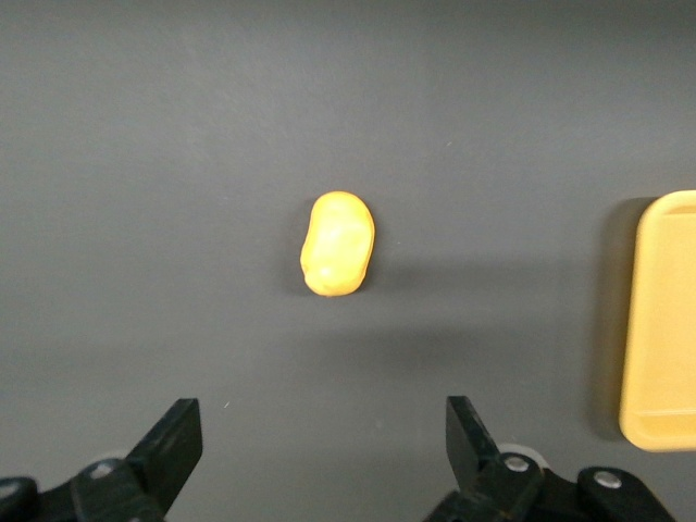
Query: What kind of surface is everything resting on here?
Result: A plain, smooth grey surface
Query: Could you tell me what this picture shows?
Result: A smooth yellow lump lies on a grey surface between a robot's black gripper fingers and a yellow-orange tray at the right.
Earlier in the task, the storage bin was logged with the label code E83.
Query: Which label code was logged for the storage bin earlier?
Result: The storage bin was logged with the label code E83.
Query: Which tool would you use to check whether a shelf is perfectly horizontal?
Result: A spirit level
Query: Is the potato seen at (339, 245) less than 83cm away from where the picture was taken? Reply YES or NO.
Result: YES
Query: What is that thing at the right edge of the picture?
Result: A shallow tray with rounded corners
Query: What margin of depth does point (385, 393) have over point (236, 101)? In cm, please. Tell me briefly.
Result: Point (385, 393) is farther by 5.9cm.
